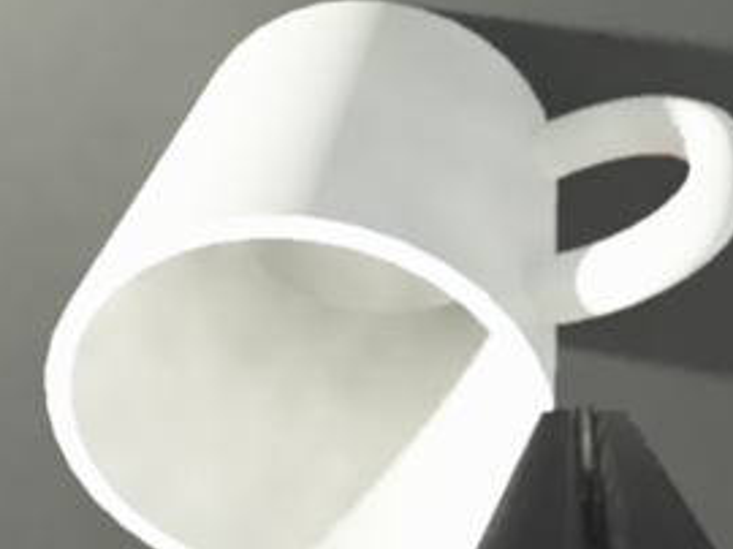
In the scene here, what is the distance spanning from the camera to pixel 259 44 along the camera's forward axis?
202 mm

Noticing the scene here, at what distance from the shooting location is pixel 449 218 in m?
0.152

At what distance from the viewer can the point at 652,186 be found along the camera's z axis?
0.217 metres

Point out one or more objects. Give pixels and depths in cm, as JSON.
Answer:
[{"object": "mug", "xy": [346, 354], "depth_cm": 22.9}]

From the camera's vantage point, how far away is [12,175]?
23.9 cm

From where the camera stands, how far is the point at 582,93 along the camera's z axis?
0.208 m
